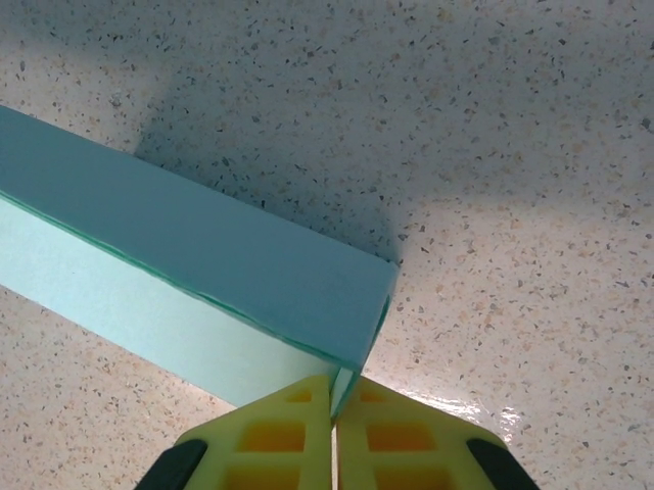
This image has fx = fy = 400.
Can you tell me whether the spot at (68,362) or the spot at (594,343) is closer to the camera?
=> spot at (594,343)
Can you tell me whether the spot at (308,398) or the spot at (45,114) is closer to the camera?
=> spot at (308,398)
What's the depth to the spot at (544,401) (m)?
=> 0.185
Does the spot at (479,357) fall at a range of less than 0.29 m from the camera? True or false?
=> True
